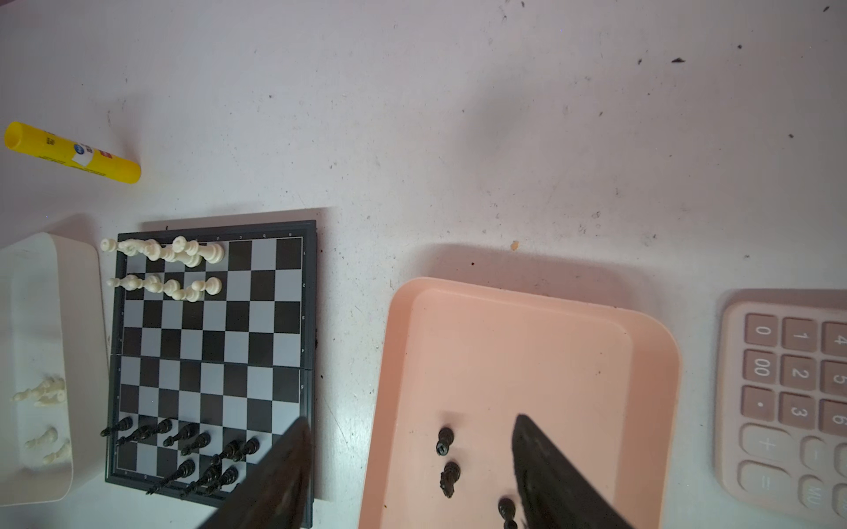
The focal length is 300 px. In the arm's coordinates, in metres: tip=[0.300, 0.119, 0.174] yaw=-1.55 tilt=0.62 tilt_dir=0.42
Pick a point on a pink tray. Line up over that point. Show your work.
Pink tray: pixel (489, 355)
Going straight down, the gripper lands at: (458, 347)
Offset right in the picture ≈ 0.026 m
Offset up in the picture ≈ -0.005 m
Picture right, in the arm's axes = (cos(yaw), sin(yaw)) = (cos(-1.55), sin(-1.55)) = (0.021, -1.000)
Picture up, in the arm's axes = (-sin(yaw), cos(yaw)) = (1.000, 0.021)
Move = offset right × picture right + offset up × picture up = 0.026 × (0.021, -1.000) + (-0.005) × (1.000, 0.021) = (-0.004, -0.026) m
Target = tip + move = (0.300, 0.119) + (-0.004, -0.026) = (0.296, 0.093) m
Length of the move = √((-0.004)² + (-0.026)²) = 0.026 m
Lined up before the move (within 0.02 m)? 0.026 ≥ 0.02, so no
